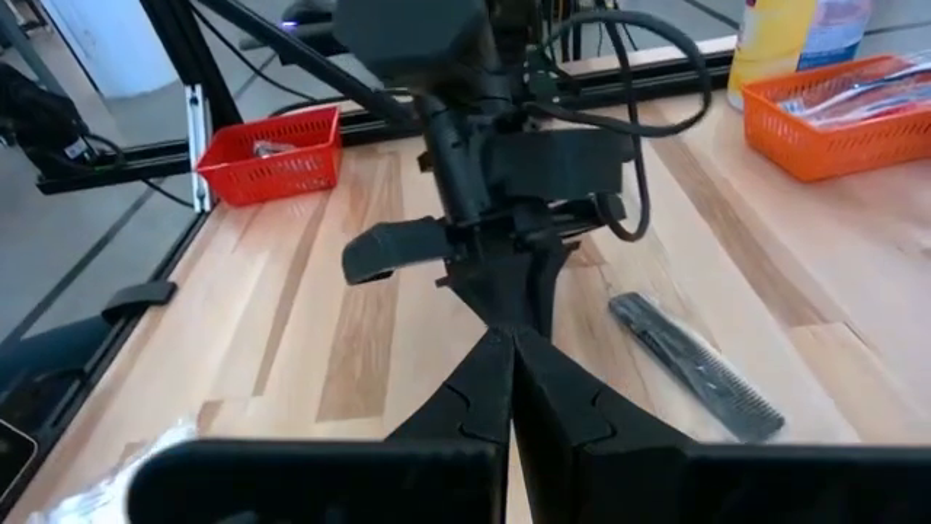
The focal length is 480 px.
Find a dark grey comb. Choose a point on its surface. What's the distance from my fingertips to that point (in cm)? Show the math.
Where the fingertips would meet: pixel (511, 344), depth ≈ 10.9 cm
Dark grey comb: pixel (748, 415), depth ≈ 26.7 cm
Ahead = object depth - fingertip depth = 26.7 - 10.9 = 15.8 cm
Right of the fingertips ≈ 15.0 cm
Down from the fingertips ≈ 6.8 cm
Distance = sqrt(ahead^2 + right^2 + down^2) = sqrt(15.8^2 + 15.0^2 + 6.8^2) = 22.8 cm
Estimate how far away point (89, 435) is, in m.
0.322
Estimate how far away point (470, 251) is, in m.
0.252
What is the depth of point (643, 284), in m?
0.356
